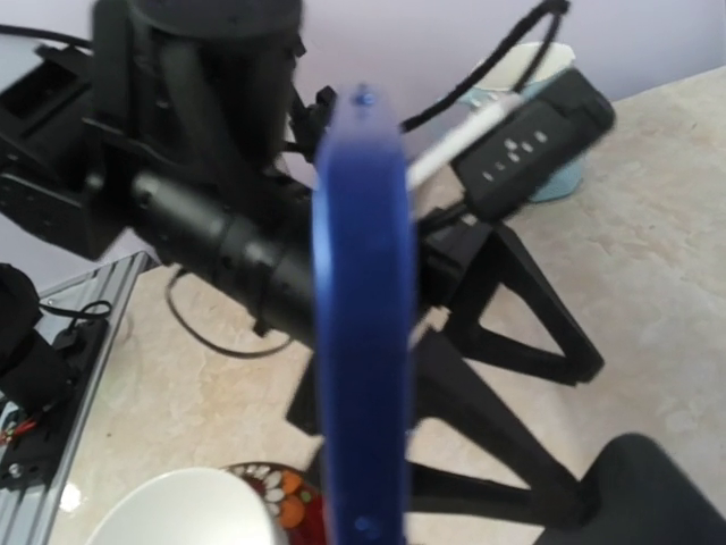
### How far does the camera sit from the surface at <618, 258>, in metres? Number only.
0.386

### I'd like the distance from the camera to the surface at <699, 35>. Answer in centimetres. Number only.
54.5

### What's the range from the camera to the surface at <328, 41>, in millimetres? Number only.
538

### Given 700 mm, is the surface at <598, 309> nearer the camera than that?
Yes

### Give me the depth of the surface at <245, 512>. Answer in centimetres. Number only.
26.9

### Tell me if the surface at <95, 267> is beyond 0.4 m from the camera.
Yes

